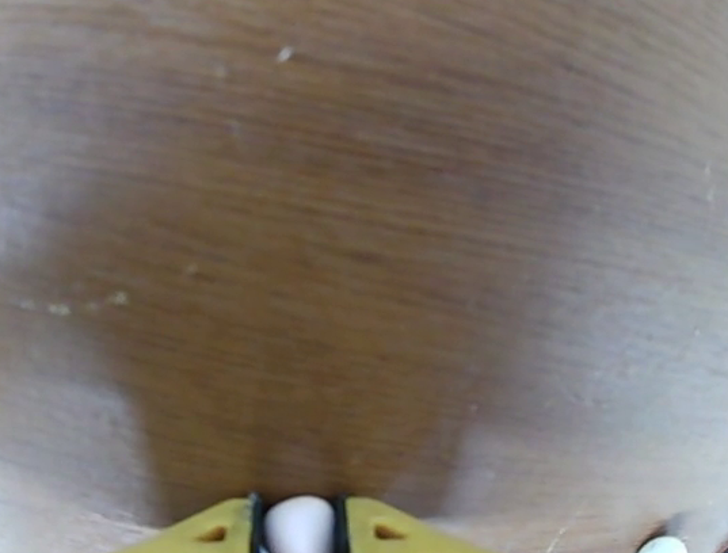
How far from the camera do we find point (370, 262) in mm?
72

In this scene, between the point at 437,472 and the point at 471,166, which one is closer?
the point at 471,166

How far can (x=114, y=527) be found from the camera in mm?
92

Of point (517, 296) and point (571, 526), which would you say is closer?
point (517, 296)

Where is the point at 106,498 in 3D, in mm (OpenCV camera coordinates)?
(-44, 40, 88)

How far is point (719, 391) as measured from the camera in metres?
0.095

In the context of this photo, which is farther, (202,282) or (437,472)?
(437,472)

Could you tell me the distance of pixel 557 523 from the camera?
105 mm

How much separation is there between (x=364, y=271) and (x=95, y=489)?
62 mm

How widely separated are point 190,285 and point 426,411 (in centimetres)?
4.0

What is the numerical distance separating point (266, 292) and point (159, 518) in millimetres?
52

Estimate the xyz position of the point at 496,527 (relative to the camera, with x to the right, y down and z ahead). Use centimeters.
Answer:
(2.7, 5.0, 10.2)

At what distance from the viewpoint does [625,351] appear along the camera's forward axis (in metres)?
0.085

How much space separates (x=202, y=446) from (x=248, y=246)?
0.115ft

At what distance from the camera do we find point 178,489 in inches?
3.45

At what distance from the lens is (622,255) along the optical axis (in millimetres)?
77

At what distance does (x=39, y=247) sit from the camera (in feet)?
0.215
